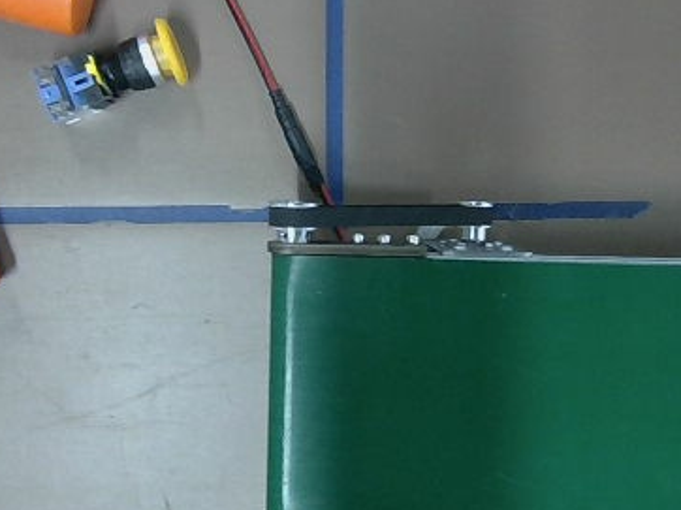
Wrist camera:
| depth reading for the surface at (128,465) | 53.2 cm |
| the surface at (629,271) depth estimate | 45.4 cm |
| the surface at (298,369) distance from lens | 45.2 cm |
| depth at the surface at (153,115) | 50.9 cm |
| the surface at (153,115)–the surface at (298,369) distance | 17.5 cm |
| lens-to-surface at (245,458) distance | 53.4 cm |
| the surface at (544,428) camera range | 46.1 cm |
